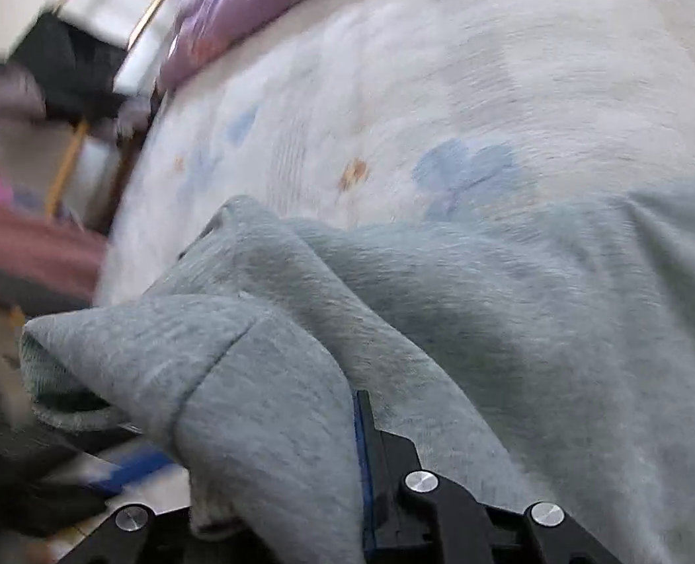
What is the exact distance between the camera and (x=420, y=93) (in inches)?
13.44

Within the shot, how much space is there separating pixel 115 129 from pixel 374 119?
1562mm

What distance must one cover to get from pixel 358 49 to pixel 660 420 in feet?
1.527

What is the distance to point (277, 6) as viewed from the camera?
22.35 inches

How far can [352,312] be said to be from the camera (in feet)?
0.455

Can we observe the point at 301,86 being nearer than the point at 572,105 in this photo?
No

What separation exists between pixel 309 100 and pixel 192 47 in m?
0.430

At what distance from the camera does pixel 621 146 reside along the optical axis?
0.213 meters

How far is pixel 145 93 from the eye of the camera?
1565mm

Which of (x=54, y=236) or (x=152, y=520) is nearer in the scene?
(x=152, y=520)

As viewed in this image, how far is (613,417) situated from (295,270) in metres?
0.146

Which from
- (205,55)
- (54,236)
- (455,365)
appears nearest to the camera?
(455,365)

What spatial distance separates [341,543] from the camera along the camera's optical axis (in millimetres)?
63

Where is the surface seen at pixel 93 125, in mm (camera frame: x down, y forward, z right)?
(-636, 1291, -991)

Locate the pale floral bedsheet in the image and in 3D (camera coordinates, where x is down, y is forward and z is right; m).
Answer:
[465, 90], at (-0.164, 0.310, 0.101)

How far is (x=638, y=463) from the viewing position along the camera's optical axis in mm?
128

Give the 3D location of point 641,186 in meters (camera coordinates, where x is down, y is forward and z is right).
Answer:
(-0.061, 0.197, 0.180)

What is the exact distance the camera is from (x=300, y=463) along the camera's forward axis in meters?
0.071

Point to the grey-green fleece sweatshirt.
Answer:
(564, 335)
